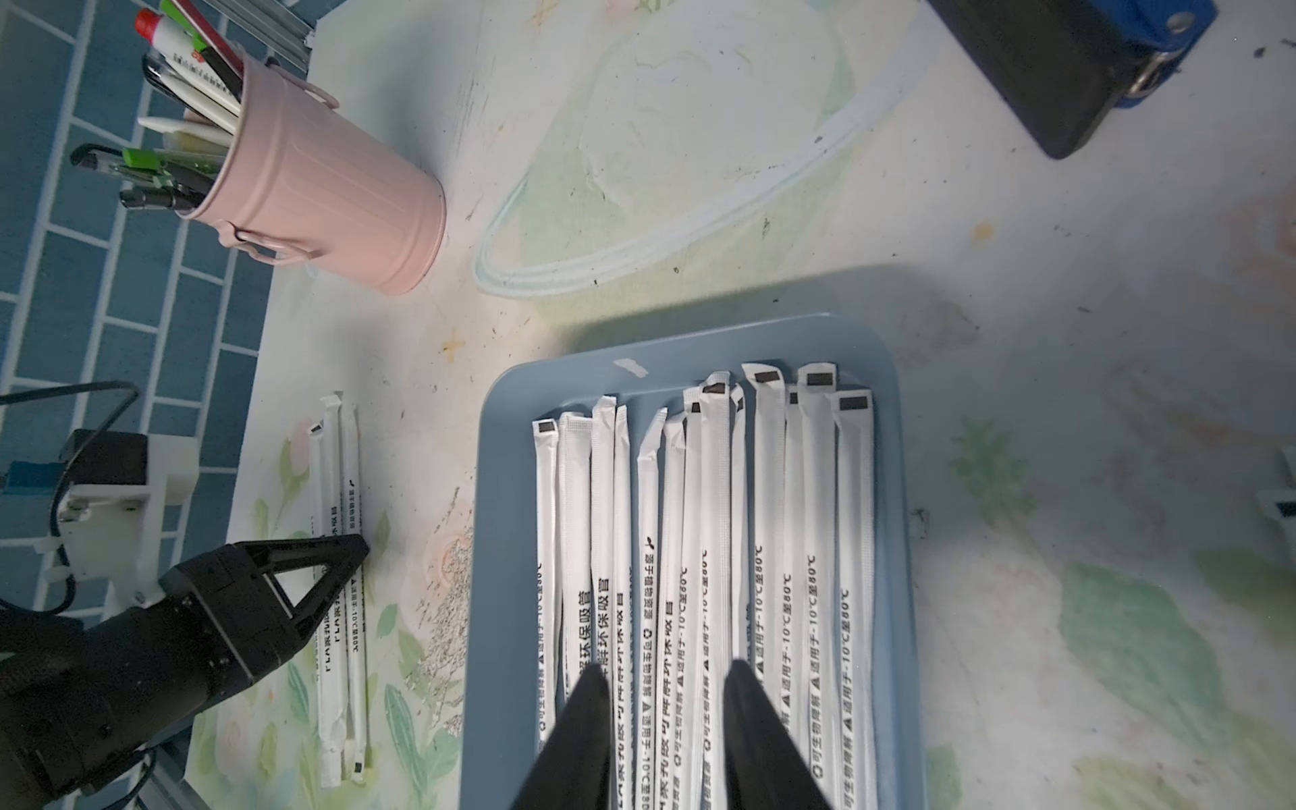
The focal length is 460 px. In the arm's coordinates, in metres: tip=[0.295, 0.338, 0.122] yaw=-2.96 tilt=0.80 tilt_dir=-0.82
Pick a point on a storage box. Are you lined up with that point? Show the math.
Storage box: pixel (503, 532)
Where the gripper would land, going straight down: (777, 598)
Offset right in the picture ≈ -0.131 m
Offset up in the picture ≈ 0.021 m
Picture right, in the arm's axes = (cos(yaw), sin(yaw)) = (cos(-2.96), sin(-2.96)) = (-0.984, -0.181)
Picture up, in the arm's axes = (-sin(yaw), cos(yaw)) = (0.181, -0.984)
Move = offset right · picture right + offset up · picture up = -0.131 · (-0.984, -0.181) + 0.021 · (0.181, -0.984) = (0.133, 0.003) m
Target = tip + move = (0.295, 0.338) + (0.133, 0.003) = (0.428, 0.341) m
Length of the move = √(0.133² + 0.003²) = 0.133 m
Lined up (within 0.02 m)? 0.133 ≥ 0.02, so no
